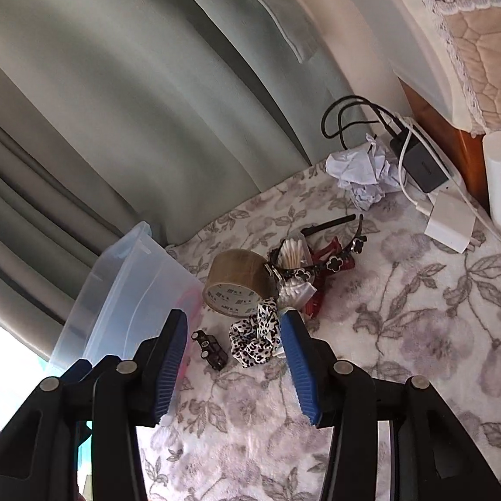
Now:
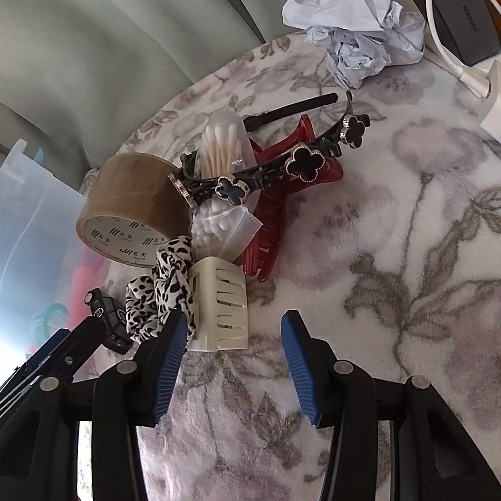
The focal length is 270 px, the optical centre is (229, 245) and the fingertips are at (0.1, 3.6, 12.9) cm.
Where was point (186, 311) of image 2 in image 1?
[276, 338]
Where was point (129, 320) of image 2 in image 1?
[234, 344]
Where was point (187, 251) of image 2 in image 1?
[275, 304]
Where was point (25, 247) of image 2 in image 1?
[148, 301]
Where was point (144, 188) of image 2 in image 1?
[247, 270]
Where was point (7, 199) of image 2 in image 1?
[138, 266]
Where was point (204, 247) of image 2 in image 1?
[284, 302]
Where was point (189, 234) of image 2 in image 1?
[276, 295]
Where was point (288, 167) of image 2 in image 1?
[328, 265]
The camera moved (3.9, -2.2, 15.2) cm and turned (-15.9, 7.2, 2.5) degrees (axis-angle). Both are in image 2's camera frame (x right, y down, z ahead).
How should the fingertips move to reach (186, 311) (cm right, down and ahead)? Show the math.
Match in image 1: (276, 338)
Lens distortion: too large to triangulate
Estimated depth ≈ 12.8 cm
Right of the camera = (x - centre x) * depth / focal length = (186 - 229) * 12.8 / 270 = -2.0 cm
Down from the camera = (y - centre y) * depth / focal length = (311 - 245) * 12.8 / 270 = 3.1 cm
From the fingertips = (right, down, depth) - fingertips = (-2.0, 3.1, 12.8) - (0.1, 3.6, 12.9) = (-2.1, -0.5, -0.1) cm
Between the fingers? maybe
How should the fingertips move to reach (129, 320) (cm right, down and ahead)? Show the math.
Match in image 1: (234, 344)
Lens distortion: too large to triangulate
Estimated depth ≈ 17.4 cm
Right of the camera ≈ -7.0 cm
Down from the camera ≈ 5.2 cm
From the fingertips = (right, down, depth) - fingertips = (-7.0, 5.2, 17.4) - (0.1, 3.6, 12.9) = (-7.1, 1.6, 4.5) cm
Between the fingers? no
